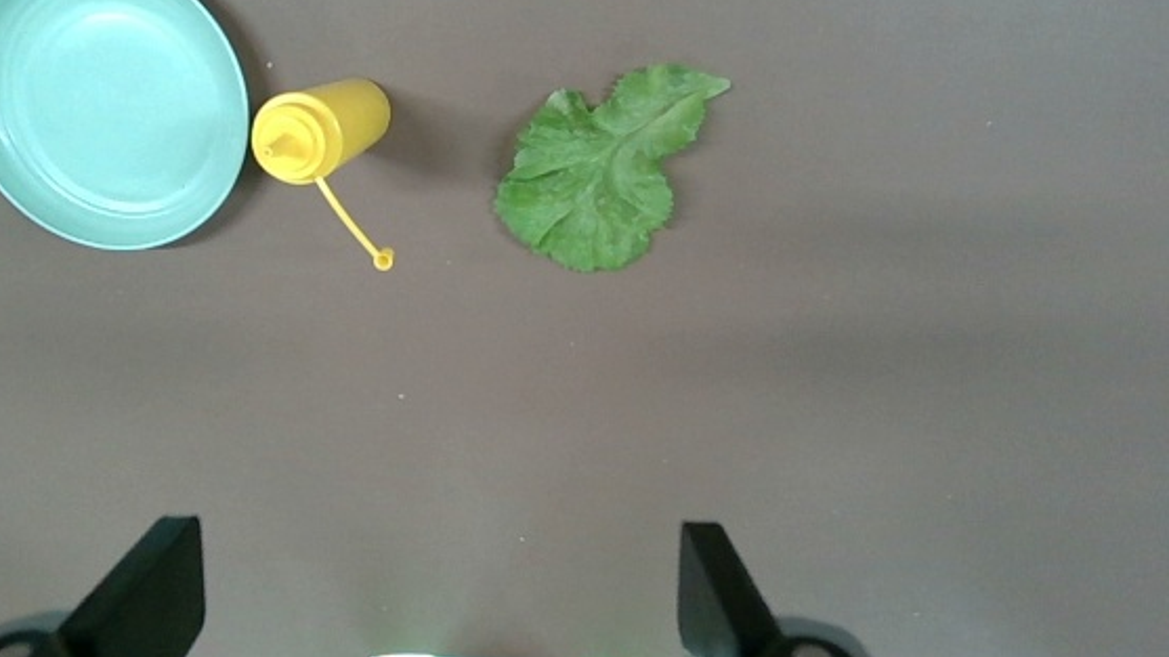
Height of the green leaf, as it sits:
2.5 centimetres
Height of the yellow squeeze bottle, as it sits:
15.6 centimetres
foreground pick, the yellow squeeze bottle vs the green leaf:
the yellow squeeze bottle
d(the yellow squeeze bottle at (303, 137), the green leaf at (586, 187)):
21.1 centimetres
